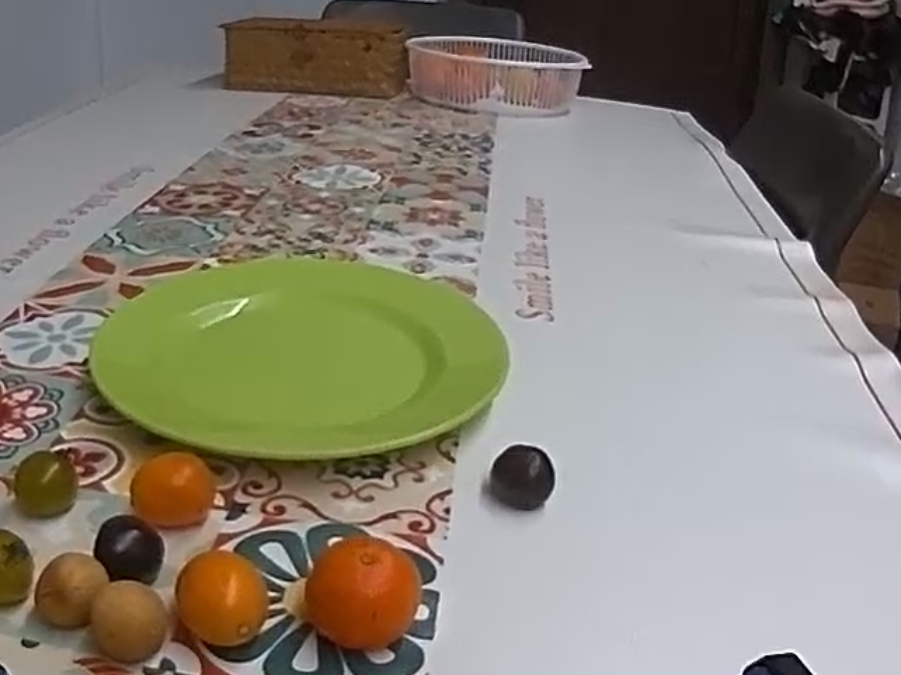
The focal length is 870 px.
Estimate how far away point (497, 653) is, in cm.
29.8
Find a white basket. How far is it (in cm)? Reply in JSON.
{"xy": [451, 70], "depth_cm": 111.0}
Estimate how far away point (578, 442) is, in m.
0.42
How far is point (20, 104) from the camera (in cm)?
173.5
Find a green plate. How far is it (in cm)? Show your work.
Pixel: (272, 355)
Opposite edges: (90, 359), (507, 359)
Span in pixels = 507 - 90 = 417 px
Real span ~ 21.7 cm
Depth = focal length * real span / span in pixels = 870 * 21.7 / 417 = 45.3 cm
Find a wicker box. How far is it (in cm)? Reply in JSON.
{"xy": [264, 52], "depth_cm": 116.3}
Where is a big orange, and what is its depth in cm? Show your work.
Pixel: (365, 590)
Opposite edges: (307, 576), (416, 612)
Span in pixels = sqrt((416 - 307)**2 + (612 - 576)**2) = 115 px
Real span ~ 3.9 cm
Depth = focal length * real span / span in pixels = 870 * 3.9 / 115 = 29.5 cm
